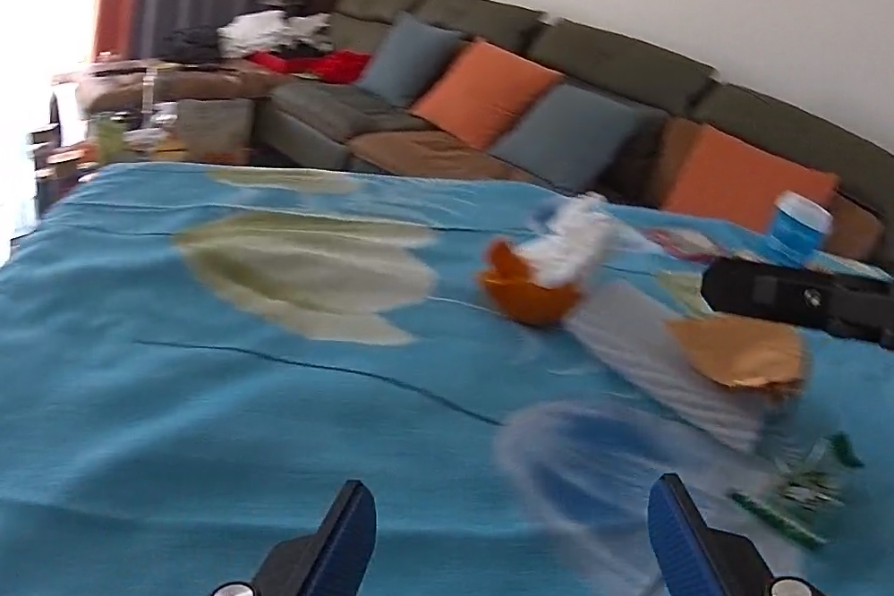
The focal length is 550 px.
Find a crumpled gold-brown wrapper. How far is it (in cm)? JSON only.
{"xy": [740, 352], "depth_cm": 27.0}
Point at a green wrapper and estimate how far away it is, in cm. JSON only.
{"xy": [798, 489], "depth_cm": 22.8}
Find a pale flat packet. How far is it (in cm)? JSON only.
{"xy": [655, 368], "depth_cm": 26.9}
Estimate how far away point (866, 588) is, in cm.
19.2
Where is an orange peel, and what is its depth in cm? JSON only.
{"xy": [530, 296], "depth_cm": 29.3}
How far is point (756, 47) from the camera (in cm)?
154.6
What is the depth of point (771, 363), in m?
0.256
